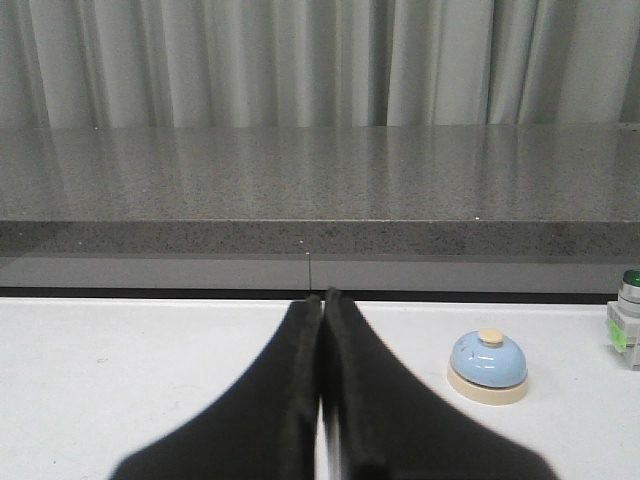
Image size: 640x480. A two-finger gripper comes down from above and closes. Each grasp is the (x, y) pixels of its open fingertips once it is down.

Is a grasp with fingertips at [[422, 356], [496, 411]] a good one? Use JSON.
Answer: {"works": false, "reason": "slips"}

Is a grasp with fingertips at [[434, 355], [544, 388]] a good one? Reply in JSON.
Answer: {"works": true}

